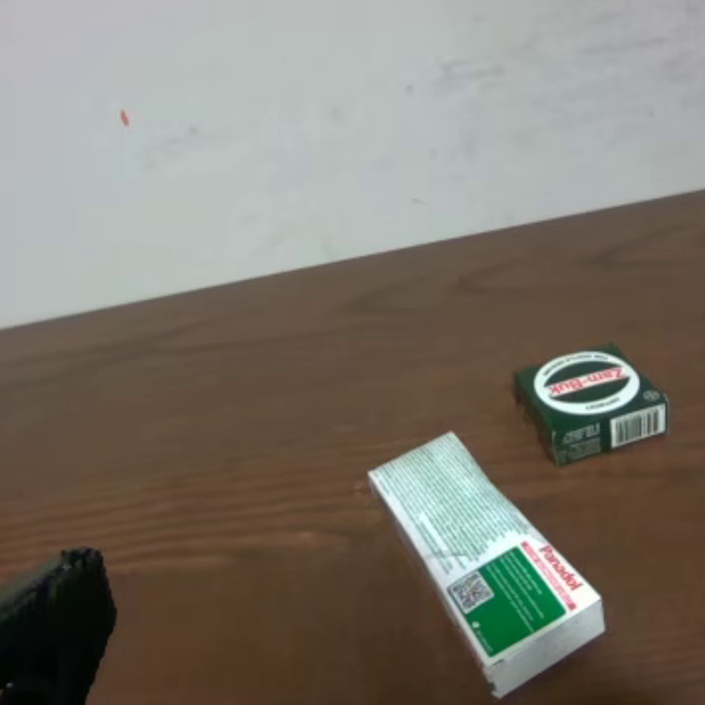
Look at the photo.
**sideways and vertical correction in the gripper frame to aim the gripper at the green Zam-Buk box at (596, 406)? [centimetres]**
right: 10 and down: 10

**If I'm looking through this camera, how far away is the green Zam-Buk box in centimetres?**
34

